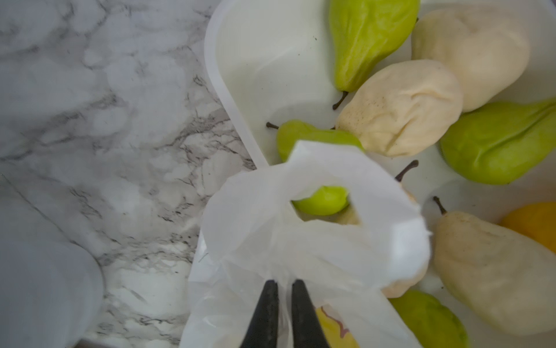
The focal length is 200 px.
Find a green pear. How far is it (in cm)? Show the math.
Pixel: (501, 138)
Opposite edges: (496, 102), (502, 184)
Size in the image = √((502 - 496)² + (184 - 102)²) = 82 px
True size ≈ 6.5 cm
Depth = focal length × true size / size in the image = 200 × 6.5 / 82 = 15.9 cm
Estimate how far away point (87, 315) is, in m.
0.174
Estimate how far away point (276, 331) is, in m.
0.068
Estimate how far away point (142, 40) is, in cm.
20.6
